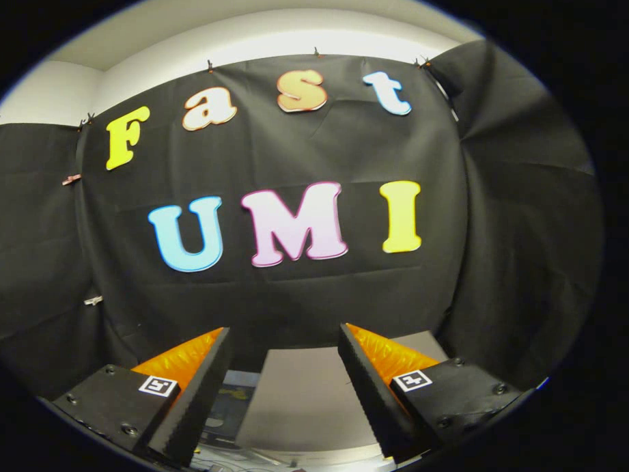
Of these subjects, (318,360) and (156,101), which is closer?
(318,360)

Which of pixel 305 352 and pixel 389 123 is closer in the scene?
pixel 305 352

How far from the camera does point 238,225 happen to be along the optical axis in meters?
0.782

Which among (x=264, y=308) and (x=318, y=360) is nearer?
(x=318, y=360)

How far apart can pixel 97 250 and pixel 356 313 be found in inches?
49.93

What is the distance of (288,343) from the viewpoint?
0.854 meters

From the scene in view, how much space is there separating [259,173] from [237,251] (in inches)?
13.27

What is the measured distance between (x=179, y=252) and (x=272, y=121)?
695 millimetres

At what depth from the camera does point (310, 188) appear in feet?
2.544

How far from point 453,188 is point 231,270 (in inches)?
38.86

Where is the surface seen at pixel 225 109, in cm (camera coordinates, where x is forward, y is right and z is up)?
(72.3, -33.9, 59.9)

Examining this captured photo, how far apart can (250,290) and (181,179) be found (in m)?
0.577

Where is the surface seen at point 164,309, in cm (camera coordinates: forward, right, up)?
(78.3, -65.8, -37.6)

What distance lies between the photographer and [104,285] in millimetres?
707

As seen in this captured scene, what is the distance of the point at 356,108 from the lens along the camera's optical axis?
754 mm

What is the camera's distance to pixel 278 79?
2.348 ft

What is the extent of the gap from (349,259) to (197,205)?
0.619 m

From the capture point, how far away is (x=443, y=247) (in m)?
0.823

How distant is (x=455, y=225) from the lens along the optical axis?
816 millimetres

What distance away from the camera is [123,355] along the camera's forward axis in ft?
2.302

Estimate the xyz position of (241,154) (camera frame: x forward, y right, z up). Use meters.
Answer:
(0.749, -0.262, 0.350)
